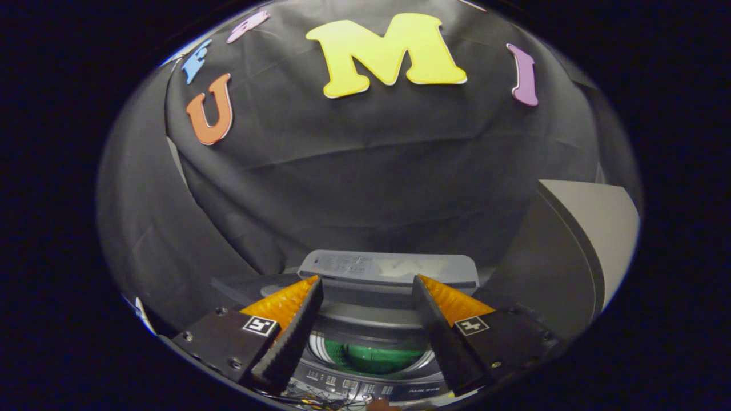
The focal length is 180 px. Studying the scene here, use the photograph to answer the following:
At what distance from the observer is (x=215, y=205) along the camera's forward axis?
68.6 centimetres

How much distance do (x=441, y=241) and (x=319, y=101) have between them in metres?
0.70

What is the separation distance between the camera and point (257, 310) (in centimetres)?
7.7

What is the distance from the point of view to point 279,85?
35.9 centimetres

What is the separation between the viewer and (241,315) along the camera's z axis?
61mm

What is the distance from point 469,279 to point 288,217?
679mm

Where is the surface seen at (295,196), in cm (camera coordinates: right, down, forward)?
(-27.0, -4.5, 62.3)

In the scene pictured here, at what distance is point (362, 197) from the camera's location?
591mm

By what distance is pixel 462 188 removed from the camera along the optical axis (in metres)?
0.52

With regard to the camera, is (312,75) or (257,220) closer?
(312,75)

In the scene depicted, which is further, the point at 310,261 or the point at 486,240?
the point at 486,240

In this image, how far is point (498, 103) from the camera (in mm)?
324

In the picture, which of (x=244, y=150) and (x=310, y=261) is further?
(x=244, y=150)

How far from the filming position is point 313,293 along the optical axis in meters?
0.12

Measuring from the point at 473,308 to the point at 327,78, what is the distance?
0.55 meters

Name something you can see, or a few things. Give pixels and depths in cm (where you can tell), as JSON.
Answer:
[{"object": "raised lid", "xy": [577, 240]}, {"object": "washing machine", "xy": [388, 268], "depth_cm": 29.5}, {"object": "green clothes", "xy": [374, 357]}]

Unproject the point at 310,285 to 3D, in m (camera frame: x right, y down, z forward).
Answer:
(-0.048, 0.072, 0.129)

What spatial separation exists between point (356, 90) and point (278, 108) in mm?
236
